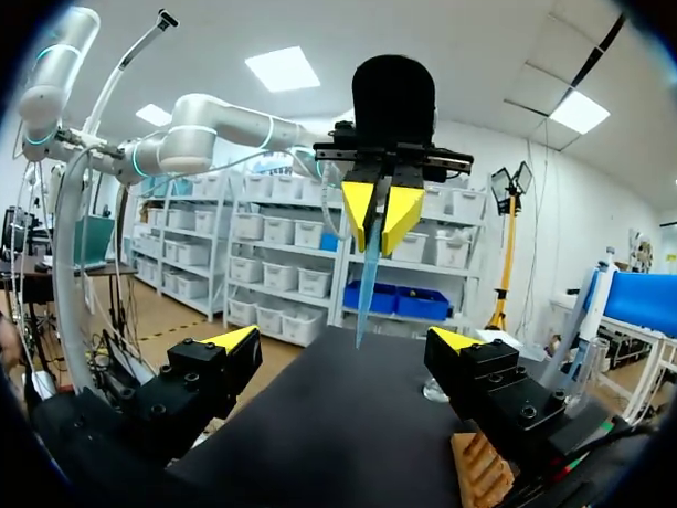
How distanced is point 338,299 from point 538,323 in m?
2.31

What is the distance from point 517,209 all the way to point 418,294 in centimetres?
118.9

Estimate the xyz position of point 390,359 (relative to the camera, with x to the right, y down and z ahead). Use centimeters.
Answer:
(12.3, 25.4, 51.0)

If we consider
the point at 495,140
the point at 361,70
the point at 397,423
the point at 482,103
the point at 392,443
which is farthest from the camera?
the point at 495,140

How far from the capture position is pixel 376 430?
0.26 m

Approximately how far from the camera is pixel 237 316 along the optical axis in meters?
2.13

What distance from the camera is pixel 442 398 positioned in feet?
1.05

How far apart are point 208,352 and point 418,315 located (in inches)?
70.38

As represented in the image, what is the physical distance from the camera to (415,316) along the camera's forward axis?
168.0 centimetres

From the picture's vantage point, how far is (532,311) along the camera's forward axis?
1.87 meters

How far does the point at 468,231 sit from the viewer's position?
1561mm

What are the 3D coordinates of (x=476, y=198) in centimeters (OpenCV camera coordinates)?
(113.1, -45.4, 163.5)

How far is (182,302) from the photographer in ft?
7.94

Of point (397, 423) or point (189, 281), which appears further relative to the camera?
point (189, 281)

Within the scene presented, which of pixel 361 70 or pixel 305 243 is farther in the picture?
pixel 305 243

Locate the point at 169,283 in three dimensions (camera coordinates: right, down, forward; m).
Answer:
(-2.295, 0.411, 2.542)

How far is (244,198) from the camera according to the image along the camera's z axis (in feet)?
7.17

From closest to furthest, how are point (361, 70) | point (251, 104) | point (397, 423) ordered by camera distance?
point (361, 70) < point (397, 423) < point (251, 104)

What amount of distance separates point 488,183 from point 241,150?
292.3cm

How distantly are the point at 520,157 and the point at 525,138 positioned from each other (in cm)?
31.2

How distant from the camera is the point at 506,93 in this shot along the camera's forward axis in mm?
1329

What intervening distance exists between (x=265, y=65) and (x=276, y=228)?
63.28 inches

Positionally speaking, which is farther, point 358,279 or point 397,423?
point 358,279
